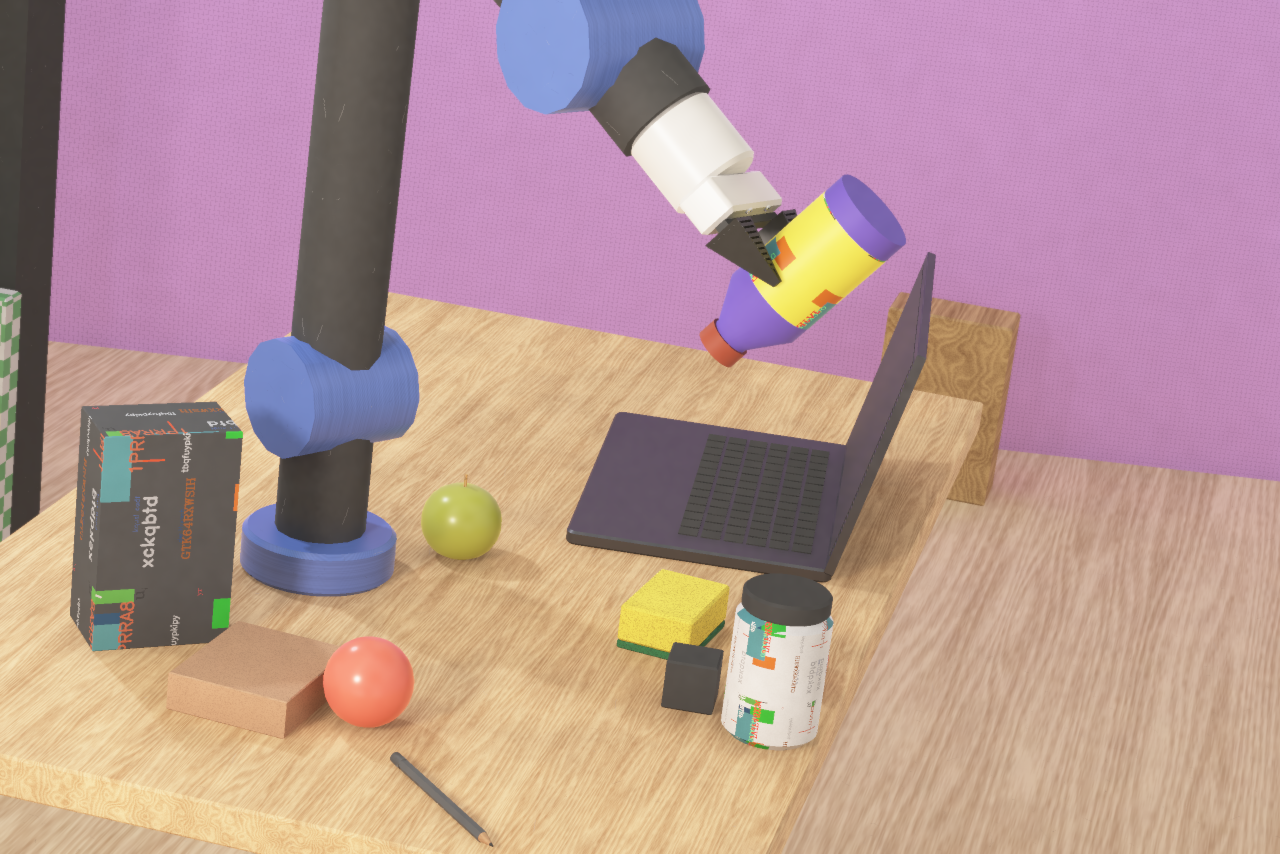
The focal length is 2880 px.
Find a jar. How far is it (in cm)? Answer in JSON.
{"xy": [778, 662], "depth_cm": 200.7}
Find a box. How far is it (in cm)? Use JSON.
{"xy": [155, 524], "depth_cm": 204.5}
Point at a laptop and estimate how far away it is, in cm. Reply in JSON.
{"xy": [749, 477], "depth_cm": 253.0}
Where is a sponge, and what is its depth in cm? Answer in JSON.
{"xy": [672, 614], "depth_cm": 215.7}
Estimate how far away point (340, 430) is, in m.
2.168
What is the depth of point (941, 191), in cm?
527.3
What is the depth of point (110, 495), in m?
2.023
